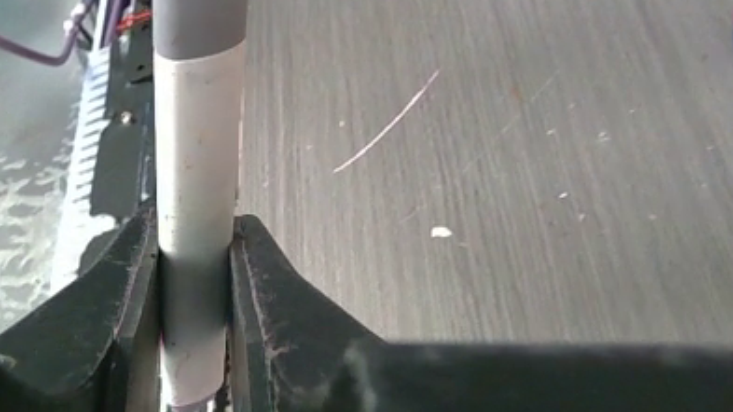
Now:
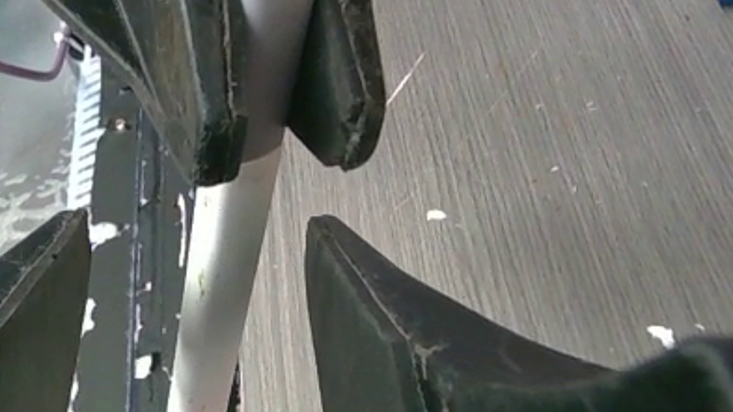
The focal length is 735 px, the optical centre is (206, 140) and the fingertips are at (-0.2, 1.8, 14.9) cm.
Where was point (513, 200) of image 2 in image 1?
[519, 223]
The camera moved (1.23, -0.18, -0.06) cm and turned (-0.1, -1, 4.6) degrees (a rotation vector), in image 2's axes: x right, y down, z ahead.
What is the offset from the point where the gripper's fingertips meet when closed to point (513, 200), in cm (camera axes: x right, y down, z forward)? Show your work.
Same point in image 1: (519, 223)
Lens distortion: small
Corrected for the turn = (519, 223) rotated by (0.1, 1, -4.6) degrees = (540, 196)
Disparity in x = 540 − 513 = 27 px
Pixels from centre = 540 − 206 = 334 px
Depth = (focal length × move right − pixels from centre × move ahead) ÷ disparity = (735 × 1.23 − 334 × (-0.06)) ÷ 27 = (904.05 − (-20.04)) ÷ 27 = 924.09 ÷ 27 = 34.2 cm
Right of the camera = (x − centre x) × depth ÷ focal length = (513 − 206) × 34.2 ÷ 735 = 14.3 cm
Down from the camera = (y − centre y) × depth ÷ focal length = (200 − 140) × 34.2 ÷ 735 = 2.8 cm
Offset = (right, down, depth) − fingertips = (14.3, 2.8, 34.2) − (-0.2, 1.8, 14.9) = (14.5, 1.0, 19.3) cm
Would closing now pinch that exact spot? no
